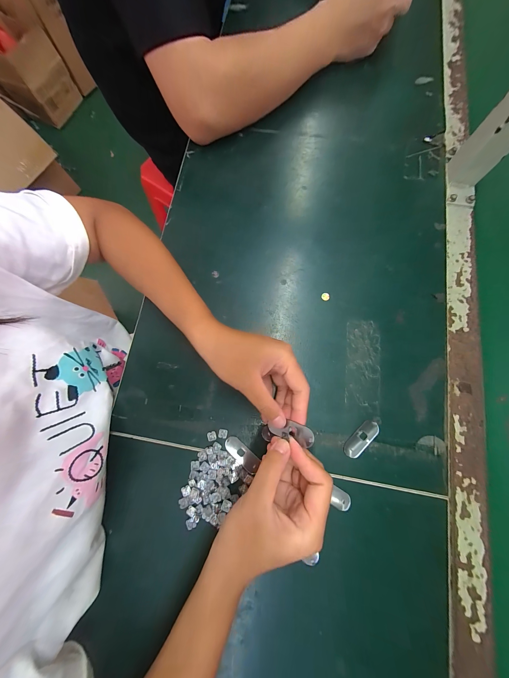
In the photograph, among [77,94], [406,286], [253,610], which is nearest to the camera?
[253,610]

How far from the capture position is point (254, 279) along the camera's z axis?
12.26 inches

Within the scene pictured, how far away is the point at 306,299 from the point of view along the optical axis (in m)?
0.30

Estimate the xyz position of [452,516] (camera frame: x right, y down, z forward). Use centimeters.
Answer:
(21.6, 19.3, 24.2)

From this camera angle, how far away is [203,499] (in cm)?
24.9

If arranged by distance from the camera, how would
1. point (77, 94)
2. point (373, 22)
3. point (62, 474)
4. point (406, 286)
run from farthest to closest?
point (77, 94) > point (373, 22) > point (406, 286) > point (62, 474)

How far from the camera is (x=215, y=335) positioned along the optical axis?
21.5 centimetres

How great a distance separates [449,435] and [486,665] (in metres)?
0.21

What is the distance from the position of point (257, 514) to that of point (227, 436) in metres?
0.10

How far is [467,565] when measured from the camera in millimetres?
231

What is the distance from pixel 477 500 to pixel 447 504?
3.2 centimetres

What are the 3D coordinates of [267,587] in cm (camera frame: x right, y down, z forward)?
(1.4, 26.0, 23.3)

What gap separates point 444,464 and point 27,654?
0.41 m

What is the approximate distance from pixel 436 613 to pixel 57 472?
0.39 metres

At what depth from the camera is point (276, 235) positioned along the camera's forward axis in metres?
0.32

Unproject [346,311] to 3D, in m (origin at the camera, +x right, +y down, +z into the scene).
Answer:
(0.122, -0.036, 0.295)

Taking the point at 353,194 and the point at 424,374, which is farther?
the point at 353,194

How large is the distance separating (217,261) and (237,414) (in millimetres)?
212

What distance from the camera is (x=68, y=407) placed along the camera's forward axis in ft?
0.76

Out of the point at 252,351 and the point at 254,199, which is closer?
the point at 252,351

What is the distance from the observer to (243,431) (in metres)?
0.27

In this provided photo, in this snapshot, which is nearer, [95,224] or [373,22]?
[95,224]

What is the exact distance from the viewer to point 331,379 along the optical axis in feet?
0.90
